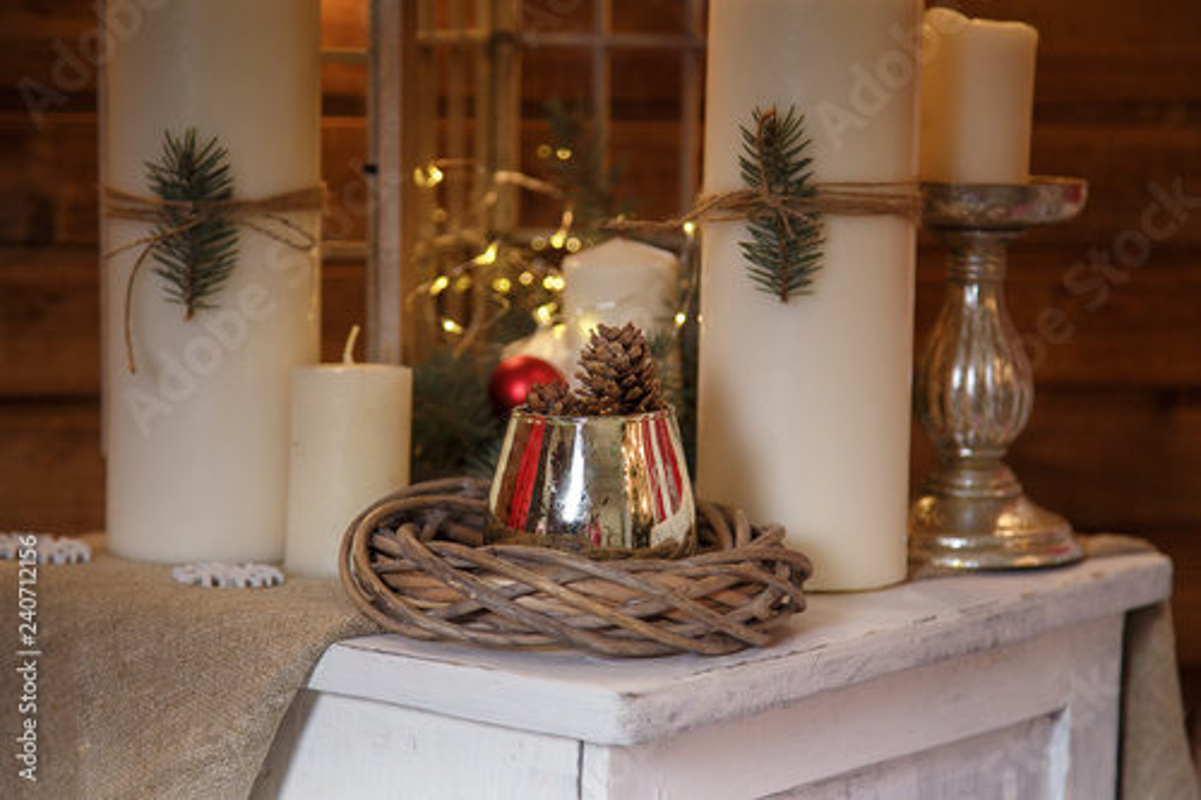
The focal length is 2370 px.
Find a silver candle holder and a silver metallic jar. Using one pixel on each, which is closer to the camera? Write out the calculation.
Silver candle holder: at (983, 385), depth ≈ 135.9 cm
Silver metallic jar: at (594, 486), depth ≈ 115.5 cm
Comparison: 115.5 < 135.9
Answer: silver metallic jar
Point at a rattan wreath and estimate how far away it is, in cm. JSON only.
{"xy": [563, 589], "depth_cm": 109.3}
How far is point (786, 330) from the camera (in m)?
1.260
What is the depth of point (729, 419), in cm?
127.9
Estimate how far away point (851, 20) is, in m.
1.245
